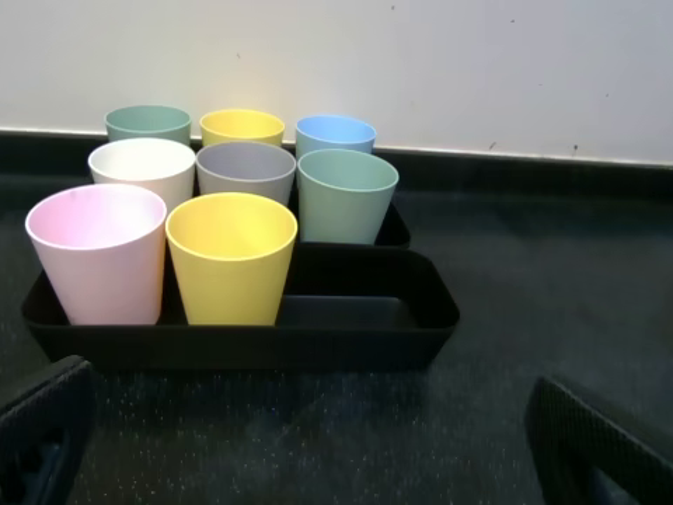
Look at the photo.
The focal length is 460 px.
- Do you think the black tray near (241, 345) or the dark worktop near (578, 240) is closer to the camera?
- The black tray.
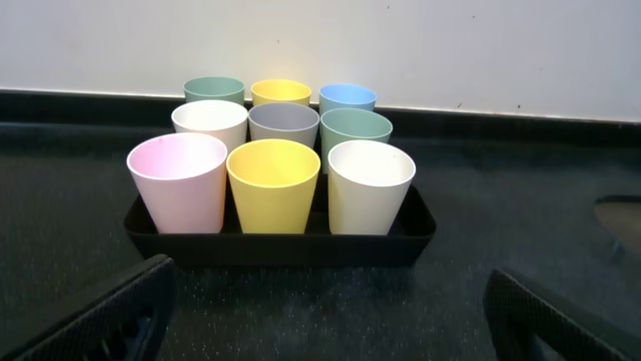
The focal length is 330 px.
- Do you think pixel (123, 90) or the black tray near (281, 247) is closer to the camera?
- The black tray near (281, 247).
